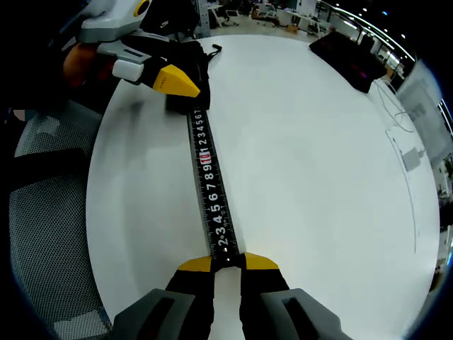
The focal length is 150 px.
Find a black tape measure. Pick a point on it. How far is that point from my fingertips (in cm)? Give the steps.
Where the fingertips would meet: at (232, 249), depth ≈ 12.5 cm
Black tape measure: at (219, 230), depth ≈ 11.4 cm
Ahead = object depth − fingertip depth = 11.4 − 12.5 = -1.1 cm
Right of the fingertips ≈ -1.0 cm
Down from the fingertips ≈ -2.3 cm
Distance = √(ahead² + right² + down²) = √((-1.1)² + (-1.0)² + (-2.3)²) = 2.7 cm
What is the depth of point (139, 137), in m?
0.180
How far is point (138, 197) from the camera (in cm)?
15.0
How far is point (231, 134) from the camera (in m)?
0.167
